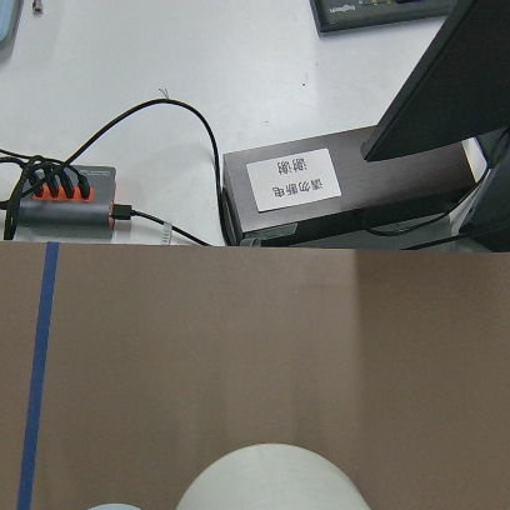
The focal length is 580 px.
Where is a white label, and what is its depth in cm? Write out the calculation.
Location: (294, 180)
Opposite edges: (253, 188), (334, 172)
Size in the image = √((334 - 253)² + (188 - 172)²) = 83 px
Real size ≈ 7.8 cm
Depth = focal length · real size / size in the image = 580 · 7.8 / 83 = 54.5 cm
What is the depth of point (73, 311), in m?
0.462
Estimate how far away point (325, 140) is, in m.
0.551
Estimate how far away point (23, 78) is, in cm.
62.5
